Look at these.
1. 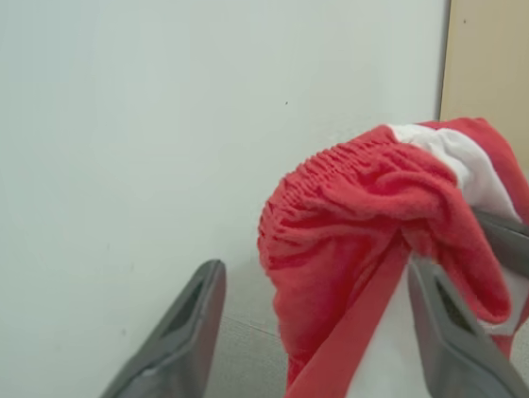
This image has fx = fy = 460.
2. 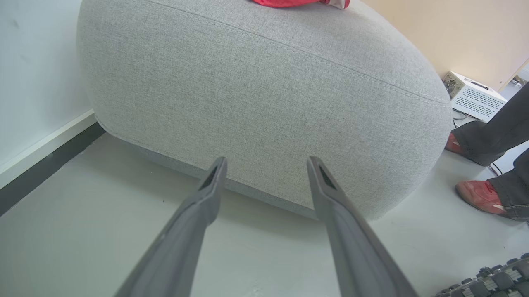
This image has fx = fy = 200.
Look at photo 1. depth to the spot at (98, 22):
583 mm
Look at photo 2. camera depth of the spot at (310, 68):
226 mm
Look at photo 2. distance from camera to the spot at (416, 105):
232 mm
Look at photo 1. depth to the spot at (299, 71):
937 mm
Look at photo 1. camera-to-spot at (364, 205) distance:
137 mm
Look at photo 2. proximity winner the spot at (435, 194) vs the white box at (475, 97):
the spot at (435, 194)
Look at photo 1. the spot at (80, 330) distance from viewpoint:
593 mm
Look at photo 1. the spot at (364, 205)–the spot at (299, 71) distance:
838 mm
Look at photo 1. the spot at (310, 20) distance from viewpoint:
946 mm
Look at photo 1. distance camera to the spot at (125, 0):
610 mm
